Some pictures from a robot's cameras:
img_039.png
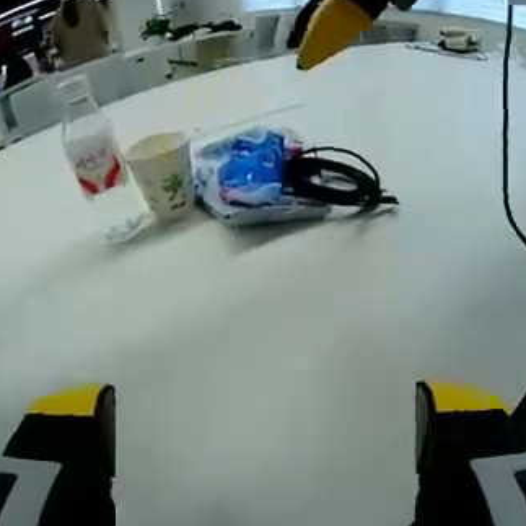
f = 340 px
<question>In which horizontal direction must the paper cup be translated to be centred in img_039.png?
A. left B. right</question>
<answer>B</answer>
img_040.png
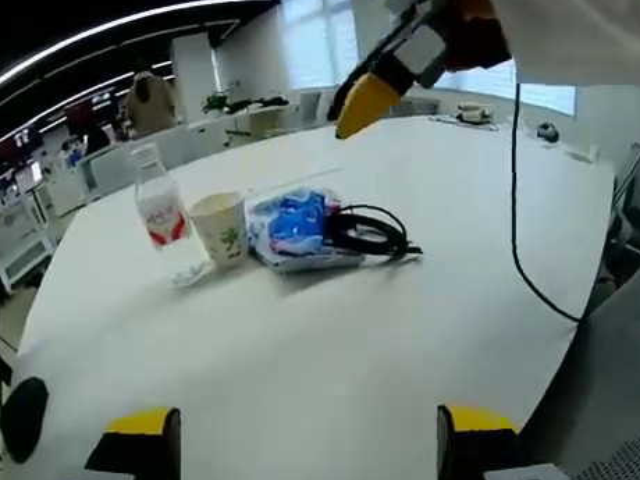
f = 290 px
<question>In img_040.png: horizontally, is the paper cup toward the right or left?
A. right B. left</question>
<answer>B</answer>
